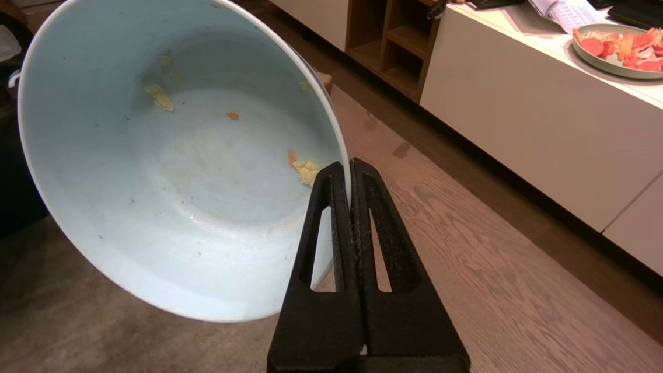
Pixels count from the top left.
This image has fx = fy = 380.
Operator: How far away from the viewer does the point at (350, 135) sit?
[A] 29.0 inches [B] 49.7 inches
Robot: B
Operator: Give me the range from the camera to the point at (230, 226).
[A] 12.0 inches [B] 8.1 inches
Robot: B
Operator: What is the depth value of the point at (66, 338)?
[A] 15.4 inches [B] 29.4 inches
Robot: B
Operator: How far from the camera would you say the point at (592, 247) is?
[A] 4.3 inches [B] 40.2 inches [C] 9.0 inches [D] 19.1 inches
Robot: B
